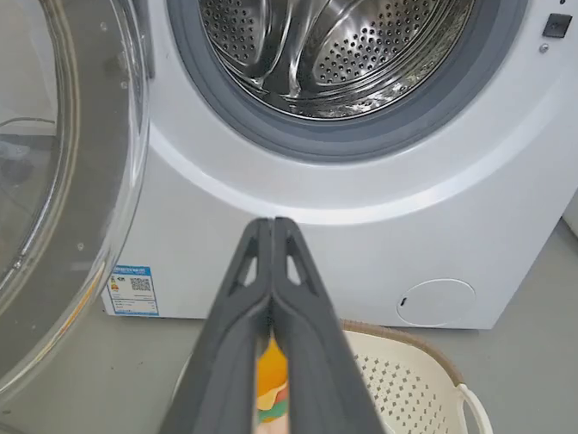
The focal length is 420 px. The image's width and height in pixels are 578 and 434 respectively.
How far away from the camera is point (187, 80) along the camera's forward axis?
431mm

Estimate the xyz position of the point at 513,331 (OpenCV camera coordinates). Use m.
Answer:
(0.374, 0.191, 0.707)

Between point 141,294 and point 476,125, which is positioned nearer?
point 476,125

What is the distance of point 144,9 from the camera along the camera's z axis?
383 mm

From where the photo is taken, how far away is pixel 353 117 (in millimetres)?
494

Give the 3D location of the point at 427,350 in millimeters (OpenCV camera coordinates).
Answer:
(158, 155, 488)

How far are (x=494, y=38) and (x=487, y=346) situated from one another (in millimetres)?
486

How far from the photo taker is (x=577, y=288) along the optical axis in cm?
79.2

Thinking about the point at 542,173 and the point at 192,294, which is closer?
the point at 542,173

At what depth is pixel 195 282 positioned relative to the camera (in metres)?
0.591

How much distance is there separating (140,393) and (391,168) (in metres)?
0.456

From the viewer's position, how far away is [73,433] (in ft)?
1.758

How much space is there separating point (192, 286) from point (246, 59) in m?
0.432

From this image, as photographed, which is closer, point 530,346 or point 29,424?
point 29,424

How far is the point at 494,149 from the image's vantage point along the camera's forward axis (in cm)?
47.9

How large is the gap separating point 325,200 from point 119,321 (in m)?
0.401

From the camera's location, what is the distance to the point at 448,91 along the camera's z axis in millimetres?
445

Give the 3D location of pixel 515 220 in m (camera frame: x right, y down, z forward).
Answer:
(0.282, 0.005, 0.526)

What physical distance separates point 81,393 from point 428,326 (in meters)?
0.534

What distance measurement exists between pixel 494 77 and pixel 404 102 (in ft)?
0.315

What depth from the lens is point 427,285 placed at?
0.599m
